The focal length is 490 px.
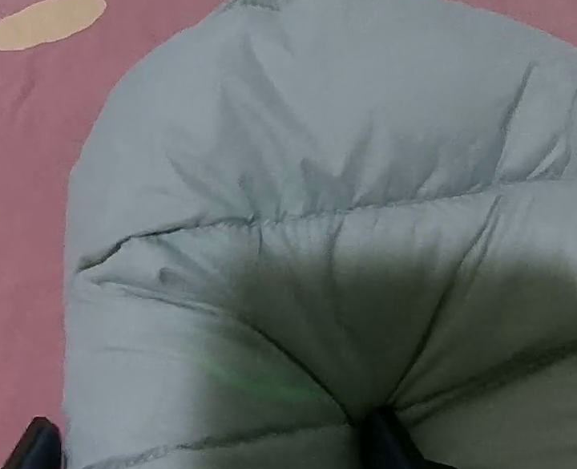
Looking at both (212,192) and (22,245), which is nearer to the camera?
(212,192)

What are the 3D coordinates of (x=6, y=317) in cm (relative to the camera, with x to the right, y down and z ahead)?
(-10.5, 2.9, 16.3)

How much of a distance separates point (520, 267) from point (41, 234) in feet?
0.585

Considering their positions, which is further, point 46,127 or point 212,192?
point 46,127

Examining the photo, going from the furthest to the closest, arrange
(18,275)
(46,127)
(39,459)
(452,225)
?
(46,127) → (18,275) → (452,225) → (39,459)

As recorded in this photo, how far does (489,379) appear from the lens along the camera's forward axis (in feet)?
0.394

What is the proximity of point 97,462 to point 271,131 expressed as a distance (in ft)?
0.256

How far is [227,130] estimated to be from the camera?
103 millimetres

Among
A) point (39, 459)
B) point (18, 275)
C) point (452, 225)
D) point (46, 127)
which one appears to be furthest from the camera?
point (46, 127)

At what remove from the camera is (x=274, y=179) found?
0.104 m

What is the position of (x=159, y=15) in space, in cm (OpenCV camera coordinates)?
(-8.8, -16.3, 33.3)

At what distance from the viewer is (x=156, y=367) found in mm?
92

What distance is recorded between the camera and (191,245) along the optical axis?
0.325ft

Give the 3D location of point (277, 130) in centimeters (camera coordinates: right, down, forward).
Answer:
(-0.2, -2.2, 10.5)

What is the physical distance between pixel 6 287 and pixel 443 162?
16.3 centimetres

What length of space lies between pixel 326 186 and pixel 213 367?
0.144 feet

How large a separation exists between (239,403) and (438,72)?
0.281 feet

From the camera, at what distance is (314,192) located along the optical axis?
0.346 ft

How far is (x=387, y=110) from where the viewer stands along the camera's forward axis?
0.348 feet

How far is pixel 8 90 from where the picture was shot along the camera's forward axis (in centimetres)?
27.4

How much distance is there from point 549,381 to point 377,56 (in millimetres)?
94

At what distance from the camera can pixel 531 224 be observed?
109mm
